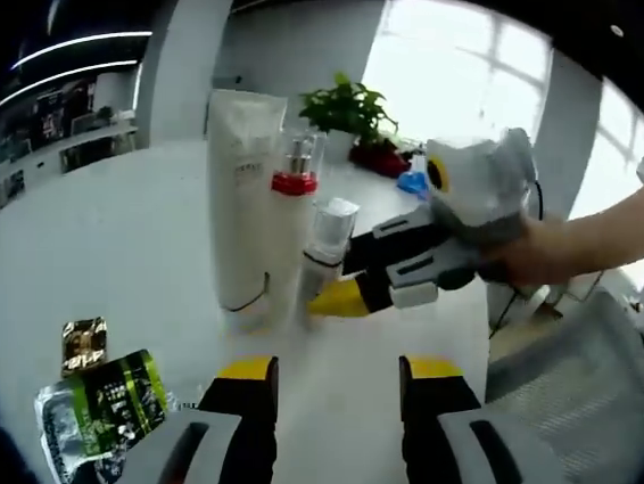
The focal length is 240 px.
1. Next: the potted green plant at column 345, row 108 or pixel column 419, row 218, which is closer to the camera?
pixel column 419, row 218
2. Looking at this photo, would you say pixel column 244, row 272 is nearer to the camera than the tall white tube at column 242, row 191? Yes or no?
no
3. camera to pixel column 434, row 81 distance pls
Give it in mm.
about 1628 millimetres
